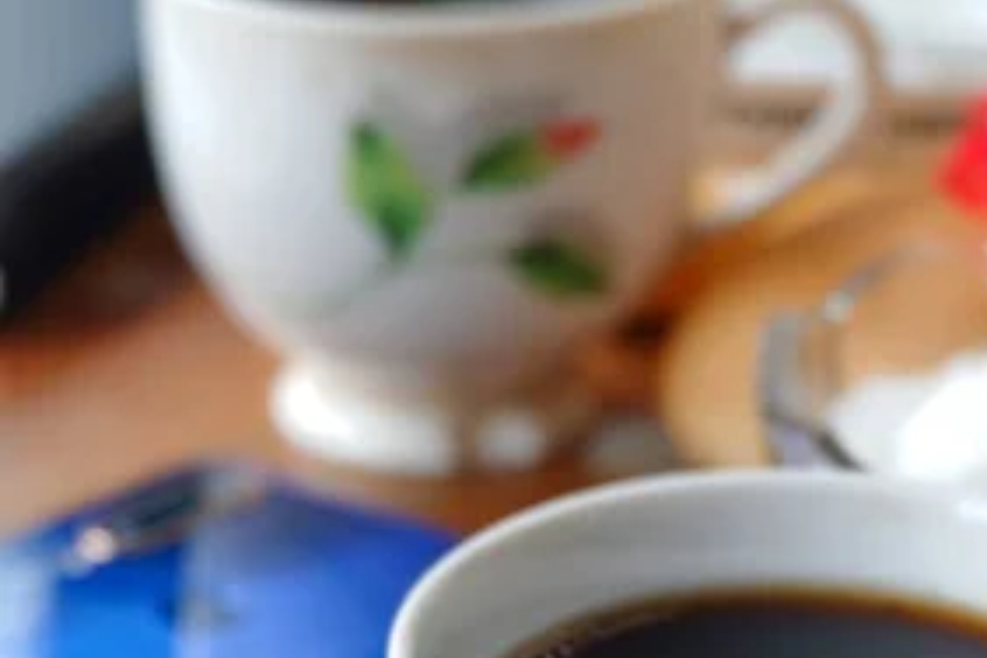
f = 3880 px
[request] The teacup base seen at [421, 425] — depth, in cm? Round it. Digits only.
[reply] 56
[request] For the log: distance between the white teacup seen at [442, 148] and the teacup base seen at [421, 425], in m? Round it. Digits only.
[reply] 0.05
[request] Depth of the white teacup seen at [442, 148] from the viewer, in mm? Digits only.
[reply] 535
